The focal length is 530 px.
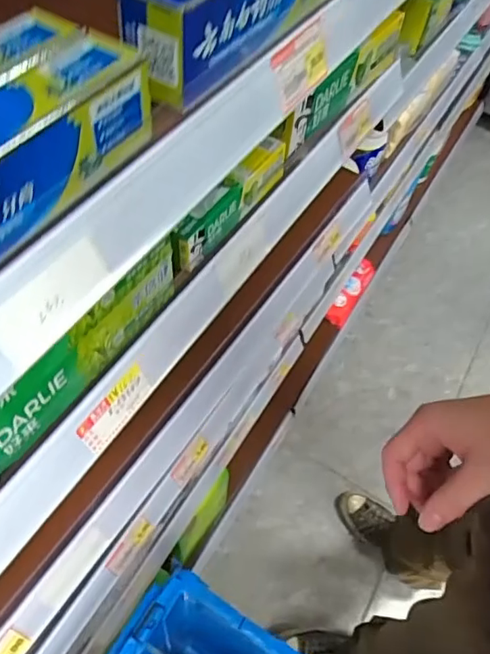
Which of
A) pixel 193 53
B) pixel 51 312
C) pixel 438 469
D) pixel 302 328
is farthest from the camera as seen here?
pixel 302 328

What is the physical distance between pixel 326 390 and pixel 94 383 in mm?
1487

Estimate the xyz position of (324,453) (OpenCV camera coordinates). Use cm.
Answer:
(24.4, 38.7, 164.0)

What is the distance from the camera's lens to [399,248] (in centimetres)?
208.1

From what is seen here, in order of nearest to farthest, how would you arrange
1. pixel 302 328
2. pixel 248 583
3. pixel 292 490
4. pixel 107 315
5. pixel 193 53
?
pixel 193 53, pixel 107 315, pixel 302 328, pixel 248 583, pixel 292 490

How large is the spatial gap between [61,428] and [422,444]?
27.1 cm

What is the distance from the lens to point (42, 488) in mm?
342

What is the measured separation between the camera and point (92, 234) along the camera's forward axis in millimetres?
247

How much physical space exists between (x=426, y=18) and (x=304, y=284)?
0.41 metres

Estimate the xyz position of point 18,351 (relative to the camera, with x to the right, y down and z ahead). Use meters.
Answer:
(-0.099, 0.011, 0.228)

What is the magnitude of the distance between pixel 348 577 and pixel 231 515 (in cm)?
35.1

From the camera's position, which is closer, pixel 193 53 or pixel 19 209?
pixel 19 209

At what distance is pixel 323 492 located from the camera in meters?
1.57

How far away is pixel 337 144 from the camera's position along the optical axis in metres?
0.55

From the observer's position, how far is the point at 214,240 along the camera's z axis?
1.403ft

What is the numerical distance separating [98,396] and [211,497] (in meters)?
0.78

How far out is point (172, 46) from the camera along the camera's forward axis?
0.26 metres

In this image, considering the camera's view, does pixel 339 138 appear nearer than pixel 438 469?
No

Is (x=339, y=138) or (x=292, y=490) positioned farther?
(x=292, y=490)

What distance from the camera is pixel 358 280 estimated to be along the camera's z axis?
168.6 centimetres

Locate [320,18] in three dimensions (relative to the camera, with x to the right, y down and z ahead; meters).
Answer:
(0.052, -0.216, 0.370)

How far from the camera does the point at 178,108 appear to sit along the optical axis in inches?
11.34

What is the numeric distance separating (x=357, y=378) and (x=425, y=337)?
34.8 centimetres
